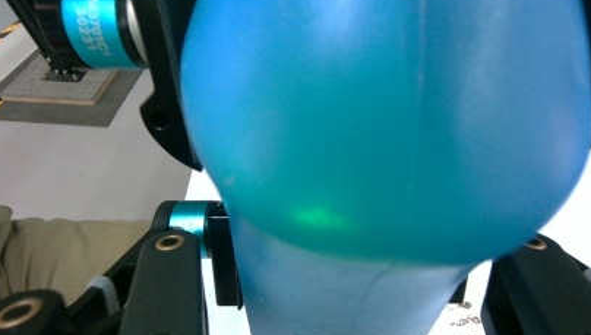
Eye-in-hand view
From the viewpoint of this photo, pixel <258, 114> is 4.4 cm away.
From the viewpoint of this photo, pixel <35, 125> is 131.0 cm away.
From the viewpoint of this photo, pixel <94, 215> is 104.5 cm away.
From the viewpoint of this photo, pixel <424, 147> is 4.2 cm away.
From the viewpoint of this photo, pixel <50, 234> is 38.9 cm away.
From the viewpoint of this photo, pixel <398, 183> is 4.3 cm away.
